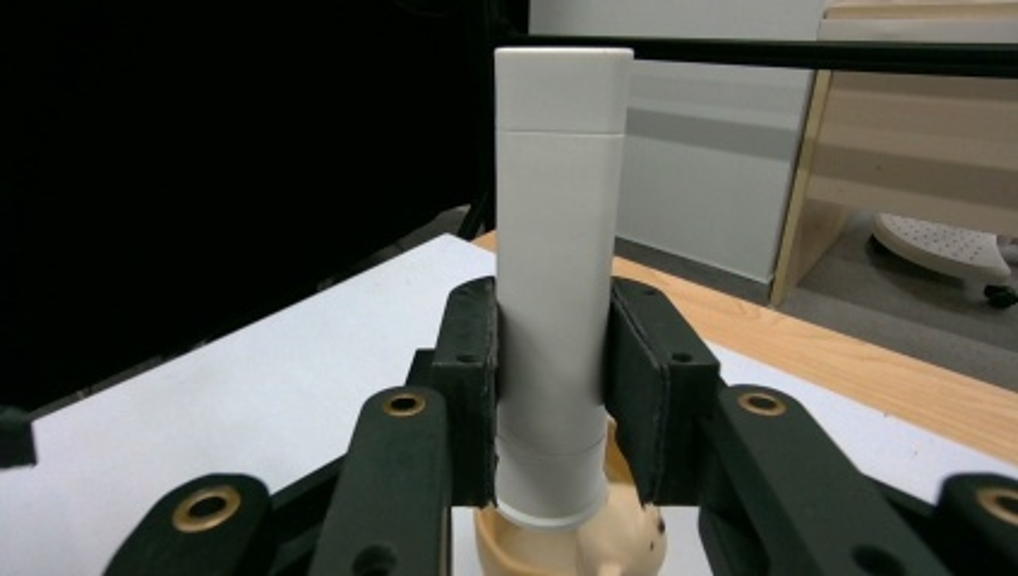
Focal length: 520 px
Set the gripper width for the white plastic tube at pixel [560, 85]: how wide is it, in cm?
1.8

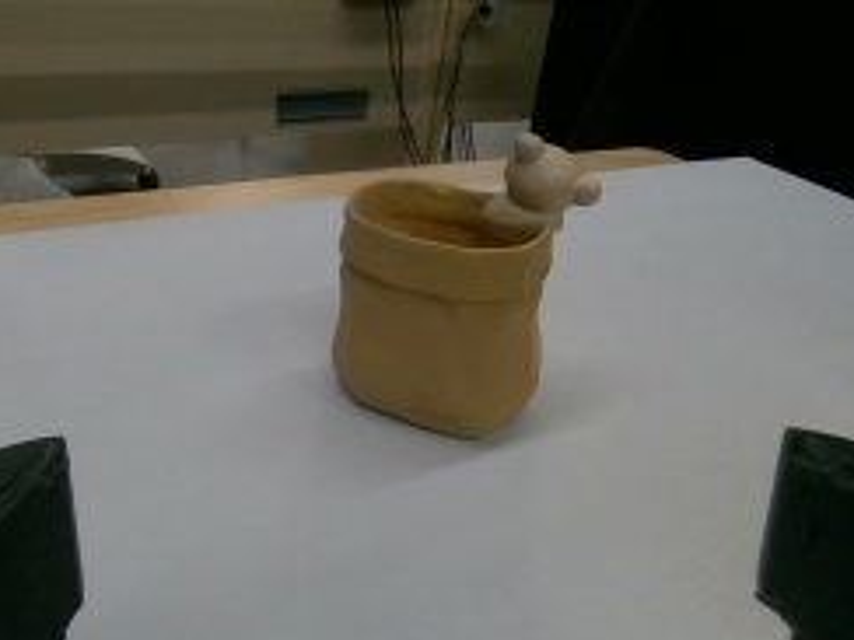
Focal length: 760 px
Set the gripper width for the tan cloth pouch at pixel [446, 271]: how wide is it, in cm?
7.2

